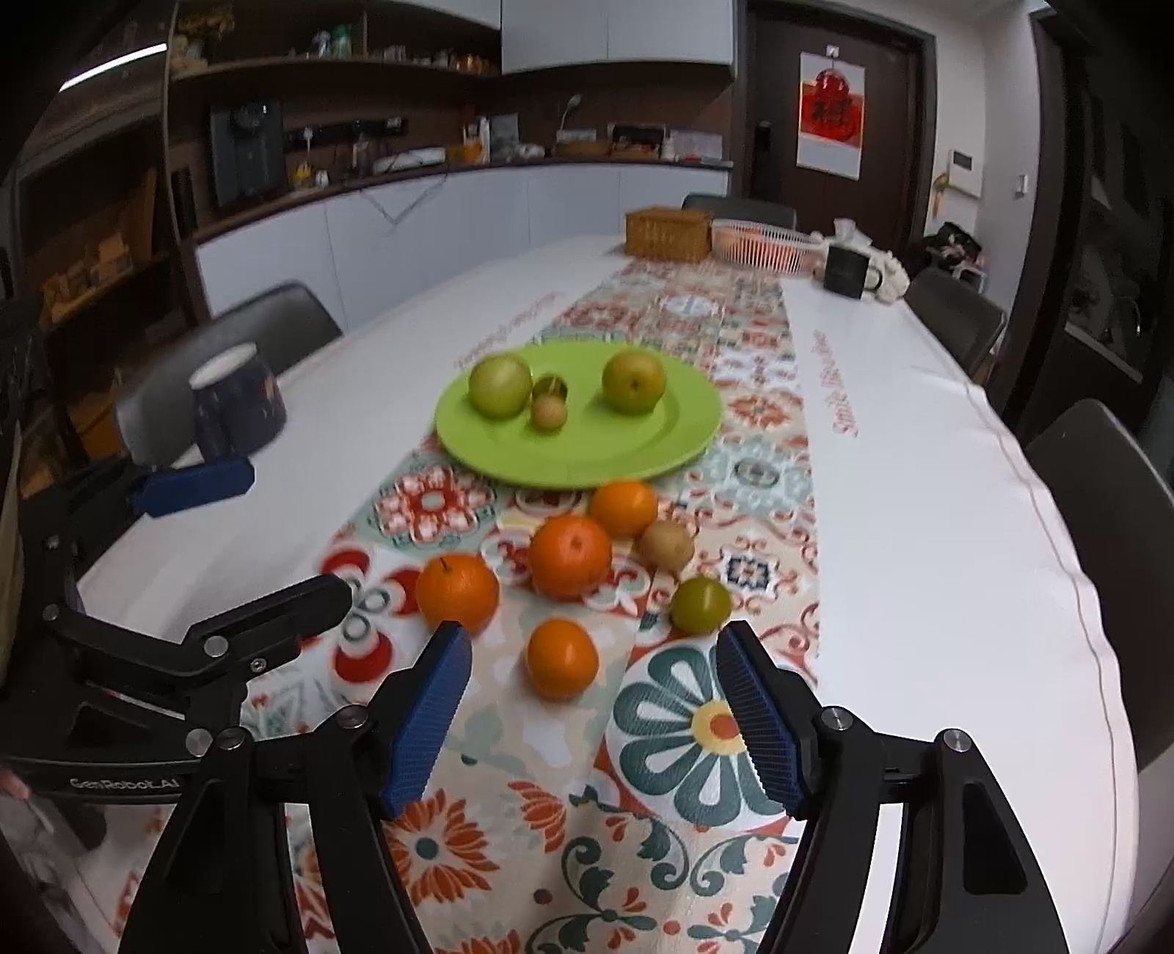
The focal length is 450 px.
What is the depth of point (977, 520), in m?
0.264
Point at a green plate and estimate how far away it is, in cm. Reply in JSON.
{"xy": [661, 441], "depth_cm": 30.8}
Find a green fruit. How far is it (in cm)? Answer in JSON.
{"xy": [701, 604], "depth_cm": 19.8}
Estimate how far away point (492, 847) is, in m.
0.136
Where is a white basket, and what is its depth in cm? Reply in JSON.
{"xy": [767, 243], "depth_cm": 73.6}
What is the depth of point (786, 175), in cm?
164.5
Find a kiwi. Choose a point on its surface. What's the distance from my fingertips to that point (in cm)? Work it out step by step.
Where the fingertips would meet: at (597, 630), depth ≈ 12.9 cm
Kiwi: at (666, 545), depth ≈ 22.5 cm
Forward = object depth − fingertip depth = 22.5 − 12.9 = 9.6 cm
Right of the fingertips ≈ 3.5 cm
Down from the fingertips ≈ -1.6 cm
Total distance = √(forward² + right² + down²) = √(9.6² + 3.5² + (-1.6)²) = 10.3 cm
